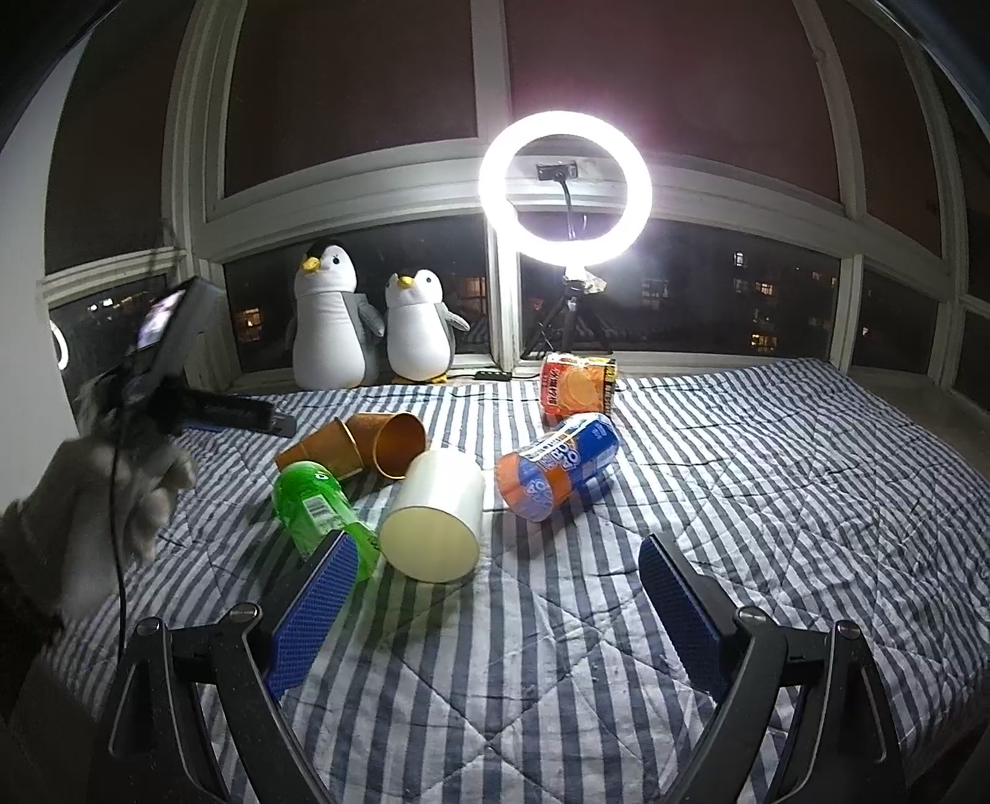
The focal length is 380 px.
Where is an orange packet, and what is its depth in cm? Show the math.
Position in the image: (575, 383)
Edges: (540, 383), (614, 387)
Apparent size = sqrt((614 - 540)**2 + (387 - 383)**2) = 74 px
True size ~ 9.8 cm
Depth = focal length * true size / apparent size = 380 * 9.8 / 74 = 50.3 cm
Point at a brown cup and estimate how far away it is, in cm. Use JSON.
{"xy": [390, 439], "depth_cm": 41.5}
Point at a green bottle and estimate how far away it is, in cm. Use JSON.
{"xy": [310, 506], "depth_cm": 27.4}
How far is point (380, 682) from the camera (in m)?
0.20
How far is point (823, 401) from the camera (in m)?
0.48
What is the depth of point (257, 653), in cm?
6.0
